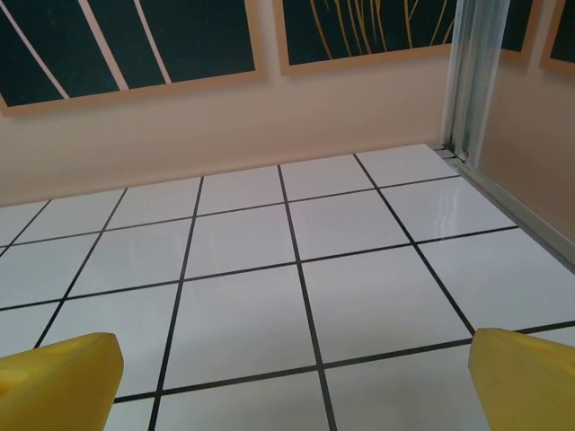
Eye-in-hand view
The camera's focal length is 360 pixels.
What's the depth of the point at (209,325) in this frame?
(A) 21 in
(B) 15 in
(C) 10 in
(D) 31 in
(C)
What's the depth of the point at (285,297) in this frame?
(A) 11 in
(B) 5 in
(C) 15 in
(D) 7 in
(A)
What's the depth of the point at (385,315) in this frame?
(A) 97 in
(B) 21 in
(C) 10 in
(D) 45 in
(C)
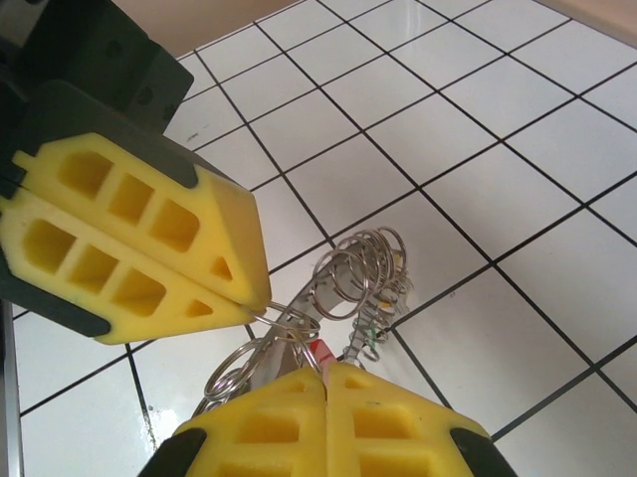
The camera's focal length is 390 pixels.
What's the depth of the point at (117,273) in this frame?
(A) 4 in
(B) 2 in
(A)
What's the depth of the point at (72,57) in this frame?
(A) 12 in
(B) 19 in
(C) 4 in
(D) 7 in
(C)
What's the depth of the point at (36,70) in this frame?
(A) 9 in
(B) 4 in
(B)
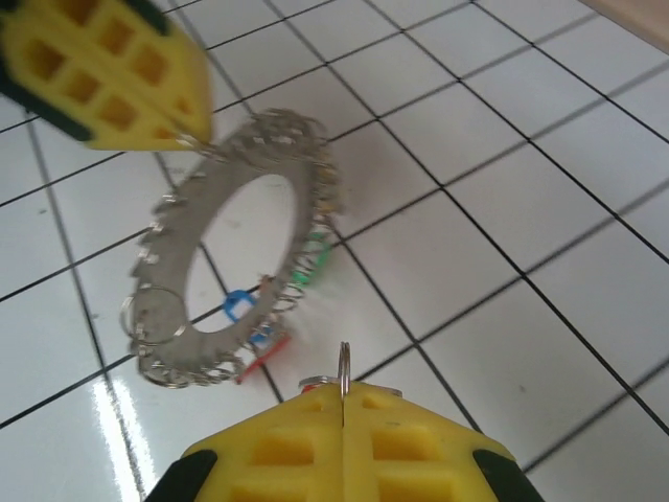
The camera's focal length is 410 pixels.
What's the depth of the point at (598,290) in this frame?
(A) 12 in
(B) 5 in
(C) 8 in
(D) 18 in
(A)
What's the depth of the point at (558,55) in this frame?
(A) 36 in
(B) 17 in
(B)
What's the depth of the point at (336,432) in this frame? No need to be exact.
3 in
